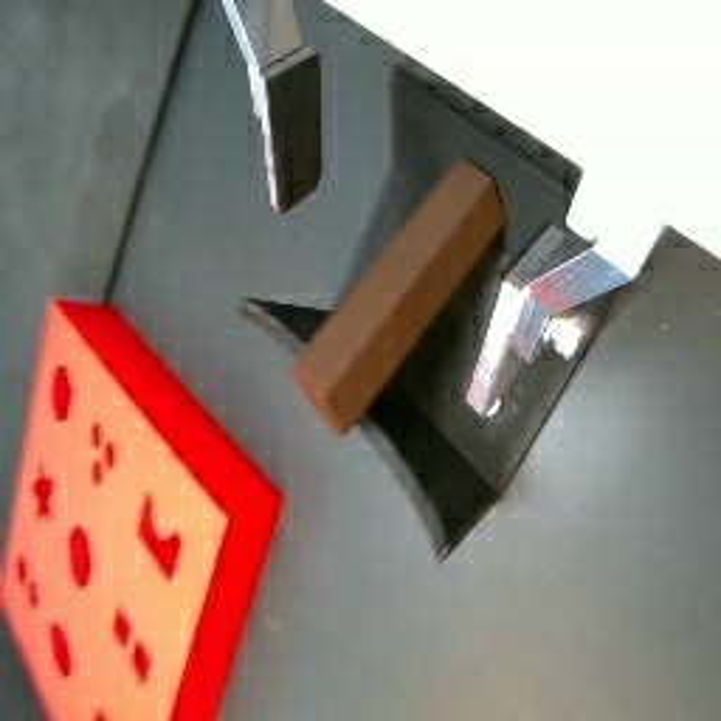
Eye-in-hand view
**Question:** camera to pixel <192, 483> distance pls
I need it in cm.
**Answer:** around 26.0 centimeters

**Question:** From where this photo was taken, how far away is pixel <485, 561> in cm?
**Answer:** around 21.7 centimeters

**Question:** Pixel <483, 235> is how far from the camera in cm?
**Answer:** around 18.9 centimeters

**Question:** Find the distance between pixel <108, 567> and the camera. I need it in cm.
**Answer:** around 30.8 centimeters

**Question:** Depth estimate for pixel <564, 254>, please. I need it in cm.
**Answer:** around 9.9 centimeters

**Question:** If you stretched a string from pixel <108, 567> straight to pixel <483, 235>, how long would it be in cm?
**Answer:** around 29.8 centimeters

